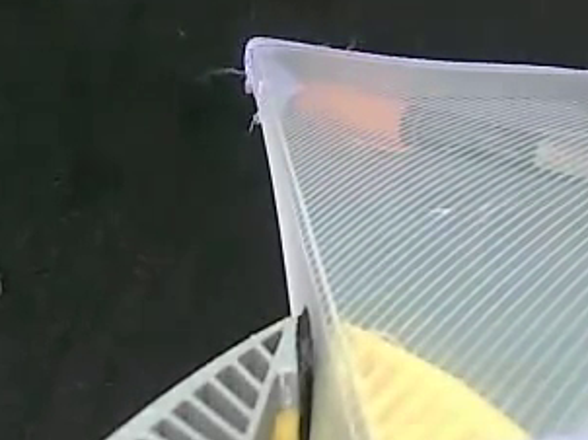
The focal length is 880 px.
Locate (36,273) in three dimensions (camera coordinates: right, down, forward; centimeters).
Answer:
(-7.7, 1.6, 28.3)

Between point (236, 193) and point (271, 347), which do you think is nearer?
point (271, 347)

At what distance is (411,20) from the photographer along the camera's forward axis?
11.38 inches

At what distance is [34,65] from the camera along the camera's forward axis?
0.916 feet

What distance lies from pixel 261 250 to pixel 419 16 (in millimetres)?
93

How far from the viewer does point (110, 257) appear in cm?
28.5

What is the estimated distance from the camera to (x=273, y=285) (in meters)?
0.288

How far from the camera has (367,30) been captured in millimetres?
287

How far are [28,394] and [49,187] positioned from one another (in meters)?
0.064

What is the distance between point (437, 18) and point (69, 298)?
14.8 centimetres

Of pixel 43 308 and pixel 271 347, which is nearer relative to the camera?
pixel 271 347

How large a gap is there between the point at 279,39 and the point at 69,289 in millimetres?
101

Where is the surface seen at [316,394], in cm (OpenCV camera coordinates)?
(0.3, 2.6, 13.4)

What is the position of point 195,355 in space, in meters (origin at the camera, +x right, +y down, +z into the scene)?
(-0.031, 0.043, 0.290)

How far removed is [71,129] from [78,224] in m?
0.029

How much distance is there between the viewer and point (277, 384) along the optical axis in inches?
4.97

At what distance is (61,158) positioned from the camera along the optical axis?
0.281m

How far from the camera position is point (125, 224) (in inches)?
11.20

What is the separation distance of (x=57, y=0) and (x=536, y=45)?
0.506 ft

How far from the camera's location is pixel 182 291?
28.9 centimetres
